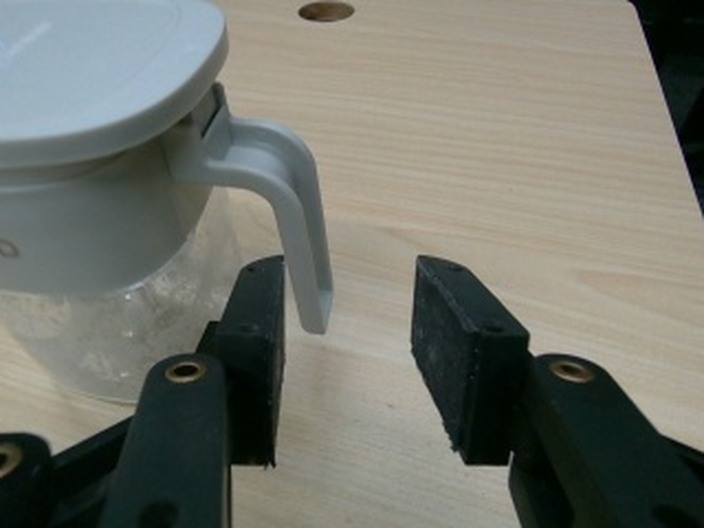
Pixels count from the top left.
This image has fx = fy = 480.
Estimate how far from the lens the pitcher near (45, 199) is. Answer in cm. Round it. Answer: 9
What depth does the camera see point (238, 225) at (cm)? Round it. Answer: 23
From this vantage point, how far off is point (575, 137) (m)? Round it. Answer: 0.29
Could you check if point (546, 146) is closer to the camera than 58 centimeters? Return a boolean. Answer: true
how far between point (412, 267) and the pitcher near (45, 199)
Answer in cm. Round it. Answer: 15
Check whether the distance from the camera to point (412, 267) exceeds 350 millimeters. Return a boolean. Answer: false
